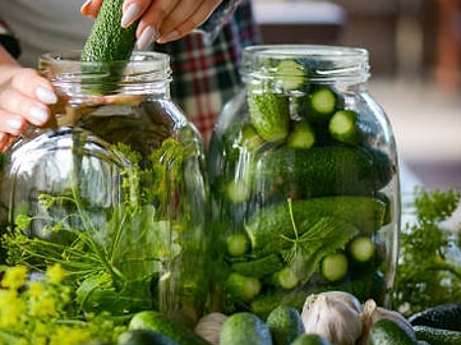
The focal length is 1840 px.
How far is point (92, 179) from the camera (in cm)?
126.0
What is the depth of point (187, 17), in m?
1.457
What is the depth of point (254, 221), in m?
1.325
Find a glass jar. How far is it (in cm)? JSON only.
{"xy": [110, 191], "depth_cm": 126.2}
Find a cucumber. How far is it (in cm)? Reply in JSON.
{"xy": [308, 216], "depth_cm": 131.2}
